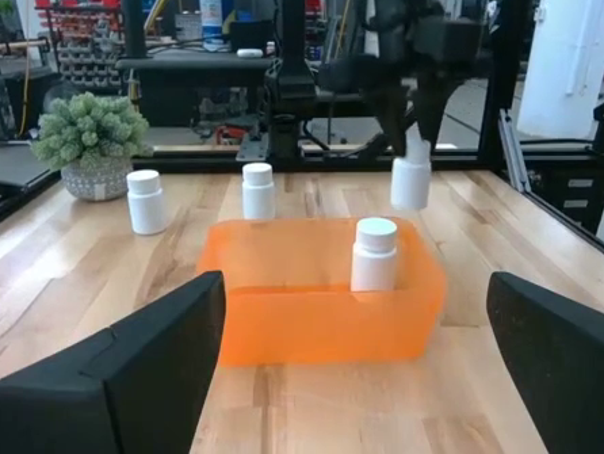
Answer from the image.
Please report the left/right offset of the orange basket at pixel x=298, y=320 from the gripper. Answer in centimeters. Tell me briefly.
Probably 2.6 cm to the left.
Please report the left/right offset of the bottle at pixel x=374, y=250 from the gripper. Answer in centimeters. Tell me briefly.
Probably 3.7 cm to the right.
What's the approach distance from the fingertips to the bottle at pixel x=374, y=250? Answer in centimeters. Tell me briefly.
25.4 cm along the approach axis.
What's the remaining forward stroke to the orange basket at pixel x=298, y=320? Answer in centimeters. Tell me briefly.
Still 18.4 cm.
